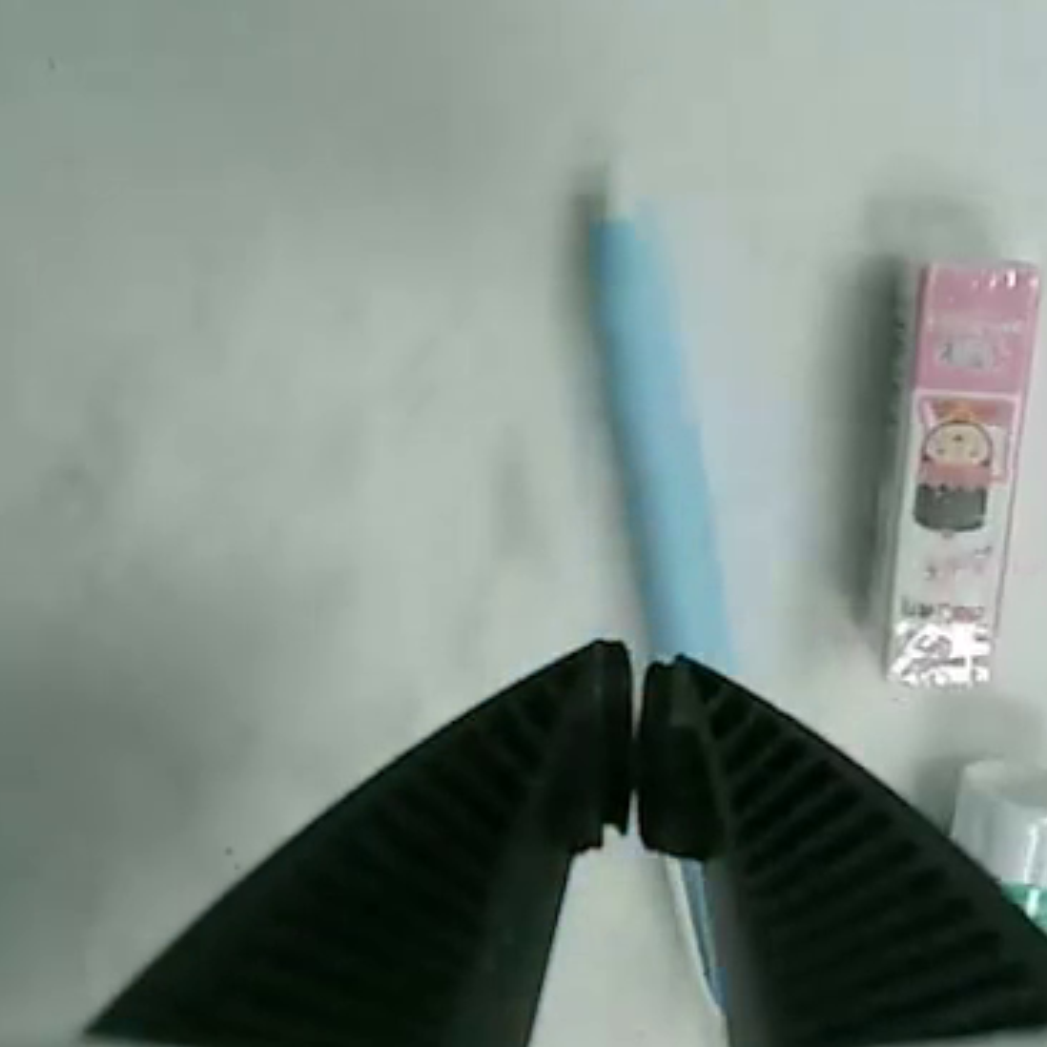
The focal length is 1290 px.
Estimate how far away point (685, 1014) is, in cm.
23.3
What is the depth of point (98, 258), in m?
0.207
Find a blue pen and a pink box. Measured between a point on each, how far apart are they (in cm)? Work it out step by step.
Blue pen: pixel (645, 370), depth ≈ 21.1 cm
Pink box: pixel (971, 316), depth ≈ 20.8 cm
Difference across the image ≈ 5.3 cm
Depth difference = 21.1 - 20.8 = 0.3 cm
Total distance = √(difference across the image² + depth difference²) = √(5.3² + 0.3²) = 5.3 cm
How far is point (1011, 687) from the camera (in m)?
0.223
